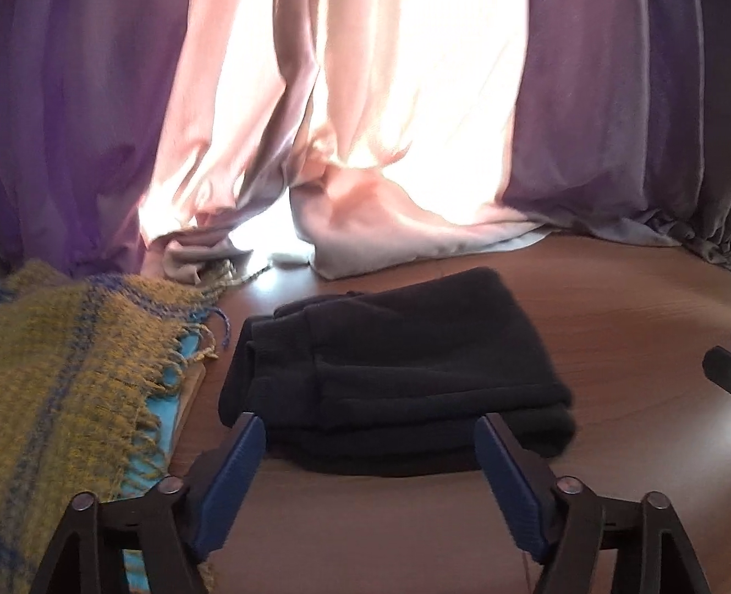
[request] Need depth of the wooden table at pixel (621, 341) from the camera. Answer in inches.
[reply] About 12.5 in from the camera.
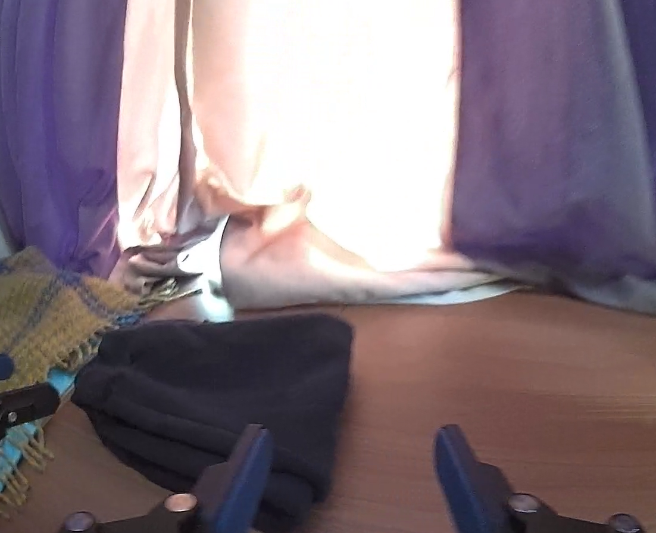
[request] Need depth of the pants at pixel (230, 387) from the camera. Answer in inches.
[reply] About 10.8 in from the camera.
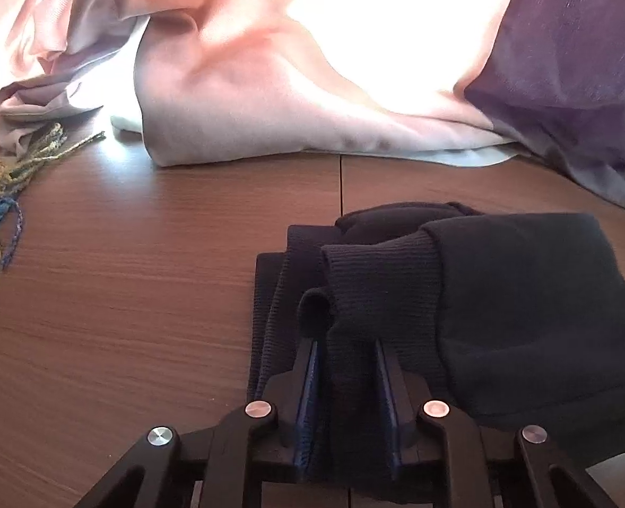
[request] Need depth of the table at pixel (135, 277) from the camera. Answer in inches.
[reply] About 7.2 in from the camera.
